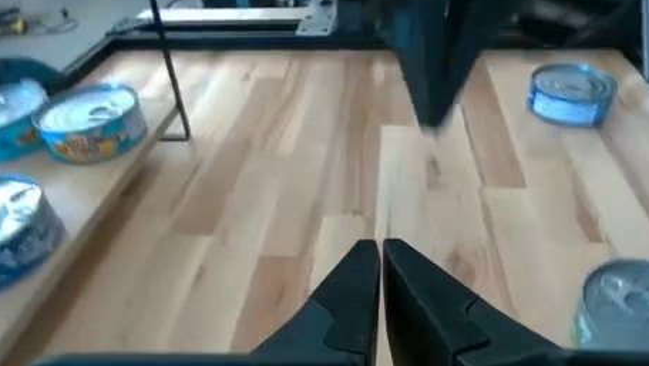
How far from the spot at pixel [413, 4] is the spot at pixel [73, 79] in centimeters? No need to be exact.
=> About 56 cm.
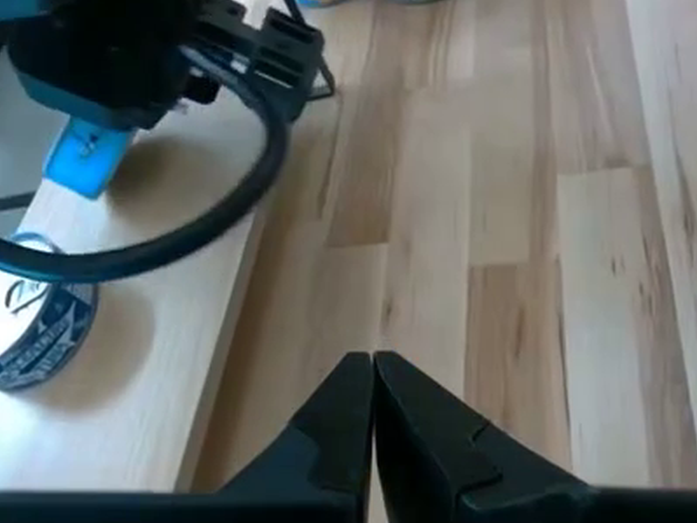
How far from the spot at pixel [189, 188] is the spot at pixel [549, 392] in centimeters? No need to be exact.
=> About 23 cm.
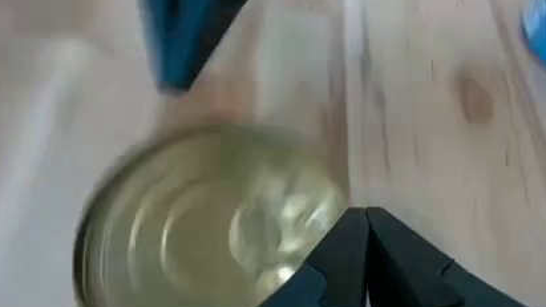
How far from the spot at pixel [490, 242] is the spot at pixel [480, 200] in centimeters? No need to be exact.
=> About 2 cm.
